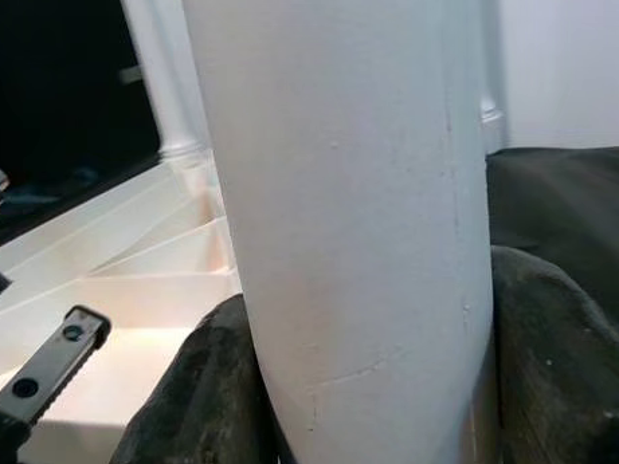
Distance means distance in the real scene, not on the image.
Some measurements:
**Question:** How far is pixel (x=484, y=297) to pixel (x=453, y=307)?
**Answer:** 0.006 m

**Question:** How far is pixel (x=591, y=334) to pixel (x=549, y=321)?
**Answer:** 0.005 m

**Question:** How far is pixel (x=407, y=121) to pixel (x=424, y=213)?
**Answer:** 0.011 m

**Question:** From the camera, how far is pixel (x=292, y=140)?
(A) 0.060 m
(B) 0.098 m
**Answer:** A

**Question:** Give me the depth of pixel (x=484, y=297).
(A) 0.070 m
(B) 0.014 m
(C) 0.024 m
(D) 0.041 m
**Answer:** A

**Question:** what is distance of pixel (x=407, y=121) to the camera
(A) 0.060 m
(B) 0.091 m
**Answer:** A

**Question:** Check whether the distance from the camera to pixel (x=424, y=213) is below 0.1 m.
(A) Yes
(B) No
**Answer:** A

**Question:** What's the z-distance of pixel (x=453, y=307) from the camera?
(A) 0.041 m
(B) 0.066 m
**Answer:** B

